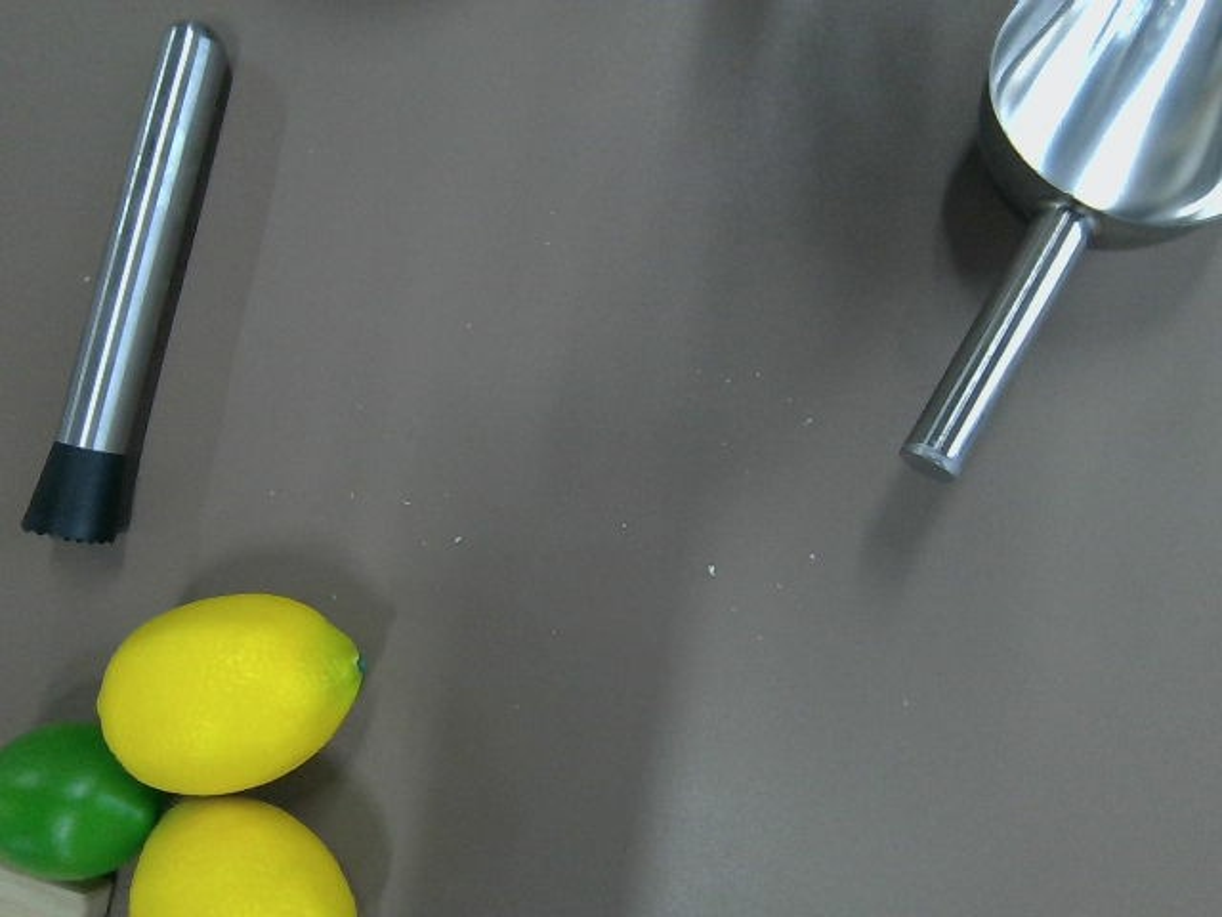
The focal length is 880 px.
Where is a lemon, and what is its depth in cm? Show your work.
Pixel: (226, 688)
Edges: (207, 598), (254, 785)
Span in pixels = sqrt((254 - 207)**2 + (785 - 598)**2) = 193 px
Real span ~ 6.5 cm
Distance from the camera = focal length * real span / span in pixels = 880 * 6.5 / 193 = 29.6 cm
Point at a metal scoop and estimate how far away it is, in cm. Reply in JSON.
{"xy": [1100, 113], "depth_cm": 29.3}
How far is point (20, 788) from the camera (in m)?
0.298
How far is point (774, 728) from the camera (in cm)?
32.3
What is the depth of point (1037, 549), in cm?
31.7
